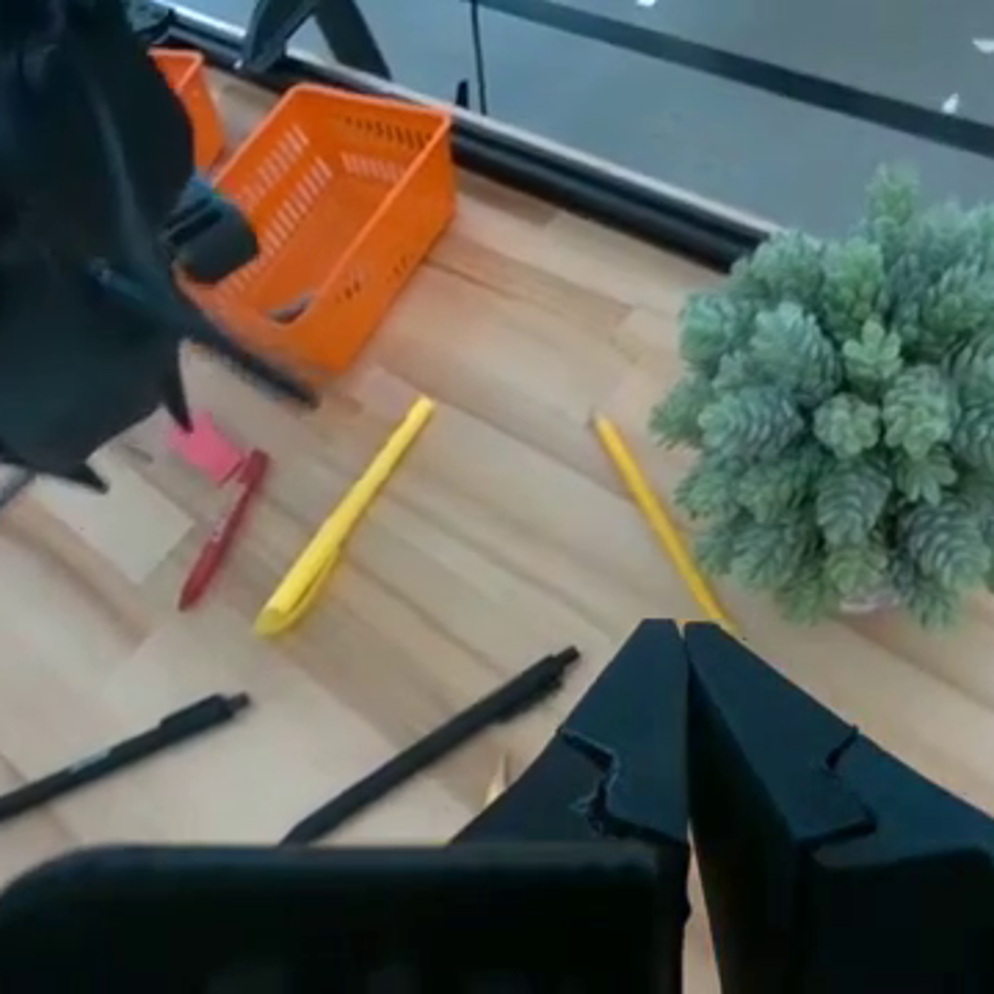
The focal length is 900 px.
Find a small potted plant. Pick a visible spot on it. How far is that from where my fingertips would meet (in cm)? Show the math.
Where the fingertips would meet: pixel (690, 655), depth ≈ 10.9 cm
Small potted plant: pixel (876, 404), depth ≈ 26.6 cm
Ahead = object depth - fingertip depth = 26.6 - 10.9 = 15.7 cm
Right of the fingertips ≈ 7.1 cm
Down from the fingertips ≈ -4.8 cm
Total distance = √(ahead² + right² + down²) = √(15.7² + 7.1² + (-4.8)²) = 17.9 cm
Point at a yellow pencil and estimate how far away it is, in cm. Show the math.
Location: (288, 606)
Edges: (267, 634), (432, 403)
Apparent span = √((432 - 267)² + (634 - 403)²) = 284 px
True span ≈ 13.5 cm
Distance from the camera = focal length × true span / apparent span = 900 × 13.5 / 284 = 42.8 cm
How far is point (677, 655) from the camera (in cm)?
9.4
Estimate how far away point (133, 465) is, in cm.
47.6
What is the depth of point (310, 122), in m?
0.51
